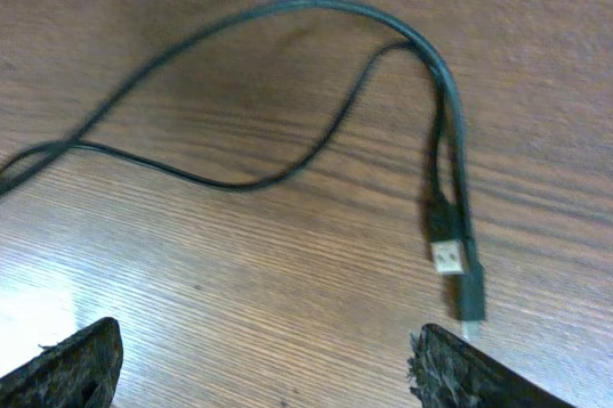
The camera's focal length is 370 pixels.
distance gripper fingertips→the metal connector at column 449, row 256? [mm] 103mm.
